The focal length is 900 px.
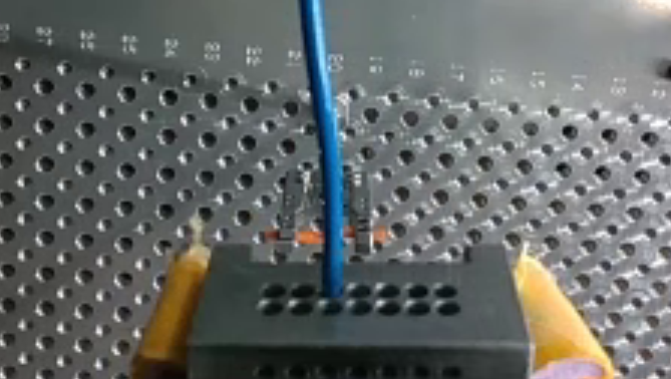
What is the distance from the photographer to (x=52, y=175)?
45.6 cm

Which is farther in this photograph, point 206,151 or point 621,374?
point 621,374

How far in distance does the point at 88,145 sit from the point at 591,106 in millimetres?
250

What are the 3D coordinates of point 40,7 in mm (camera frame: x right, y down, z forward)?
(-139, -86, 428)

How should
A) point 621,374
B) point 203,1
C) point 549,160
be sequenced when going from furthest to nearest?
point 621,374 → point 549,160 → point 203,1

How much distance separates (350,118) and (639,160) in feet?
0.483

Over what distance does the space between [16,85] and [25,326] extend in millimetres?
132

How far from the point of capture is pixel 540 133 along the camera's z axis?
1.476 feet

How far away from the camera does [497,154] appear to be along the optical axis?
1.489ft

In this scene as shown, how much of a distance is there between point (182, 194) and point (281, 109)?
0.068 metres

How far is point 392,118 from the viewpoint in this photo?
1.467ft

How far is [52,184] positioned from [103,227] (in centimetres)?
3.3

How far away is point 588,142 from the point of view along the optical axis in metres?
0.451

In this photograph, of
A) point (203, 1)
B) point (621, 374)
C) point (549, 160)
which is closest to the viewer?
point (203, 1)

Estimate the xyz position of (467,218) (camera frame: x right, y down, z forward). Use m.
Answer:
(0.068, 0.015, 0.465)

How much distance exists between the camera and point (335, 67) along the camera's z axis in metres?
0.438

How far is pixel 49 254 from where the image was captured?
471 millimetres

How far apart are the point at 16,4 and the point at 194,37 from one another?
8.4 centimetres

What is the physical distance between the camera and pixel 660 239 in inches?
18.46

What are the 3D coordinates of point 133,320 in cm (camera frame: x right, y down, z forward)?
(-10.6, 6.9, 48.4)

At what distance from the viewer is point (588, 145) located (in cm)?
45.2

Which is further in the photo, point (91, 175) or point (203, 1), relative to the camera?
point (91, 175)
